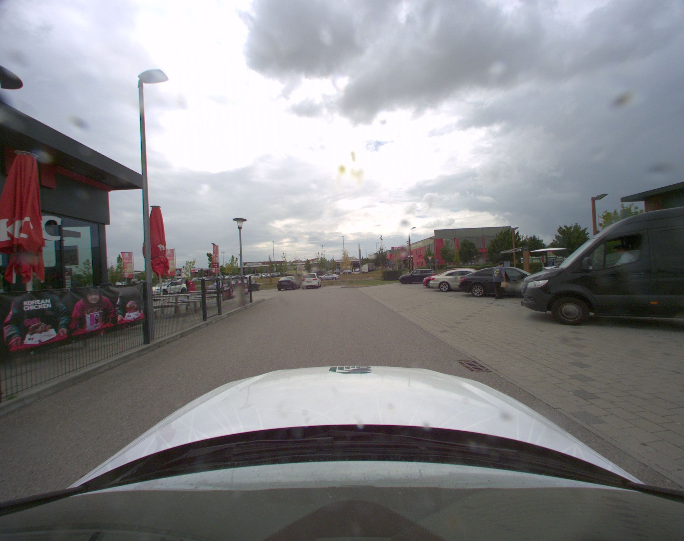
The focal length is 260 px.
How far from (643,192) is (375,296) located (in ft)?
130

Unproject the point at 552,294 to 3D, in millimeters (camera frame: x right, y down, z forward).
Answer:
(5279, 652, 6557)

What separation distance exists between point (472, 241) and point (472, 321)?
214 ft

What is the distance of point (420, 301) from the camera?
39.2ft

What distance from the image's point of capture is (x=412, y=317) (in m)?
8.28

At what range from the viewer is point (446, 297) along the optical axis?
43.1 feet

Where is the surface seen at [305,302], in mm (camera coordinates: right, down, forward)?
(-2067, 1659, 12998)

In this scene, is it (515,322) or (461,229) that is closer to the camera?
(515,322)

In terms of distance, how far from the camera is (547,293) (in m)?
6.57

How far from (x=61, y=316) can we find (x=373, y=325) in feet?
19.5

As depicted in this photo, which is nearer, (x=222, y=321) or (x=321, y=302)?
(x=222, y=321)

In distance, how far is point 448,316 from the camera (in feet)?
26.5

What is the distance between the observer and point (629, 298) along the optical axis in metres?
5.68

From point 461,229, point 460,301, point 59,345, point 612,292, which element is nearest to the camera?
point 59,345

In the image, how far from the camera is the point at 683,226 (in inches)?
207

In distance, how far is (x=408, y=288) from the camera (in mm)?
20102

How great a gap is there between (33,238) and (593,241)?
12470mm

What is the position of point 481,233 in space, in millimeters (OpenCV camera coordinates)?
(39382, -10092, 74669)

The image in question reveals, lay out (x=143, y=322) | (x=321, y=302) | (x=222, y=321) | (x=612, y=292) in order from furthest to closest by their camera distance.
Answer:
(x=321, y=302) → (x=222, y=321) → (x=612, y=292) → (x=143, y=322)

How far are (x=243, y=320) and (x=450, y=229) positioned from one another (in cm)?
7494

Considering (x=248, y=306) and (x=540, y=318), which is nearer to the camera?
(x=540, y=318)

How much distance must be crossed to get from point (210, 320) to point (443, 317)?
281 inches

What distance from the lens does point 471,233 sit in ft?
245
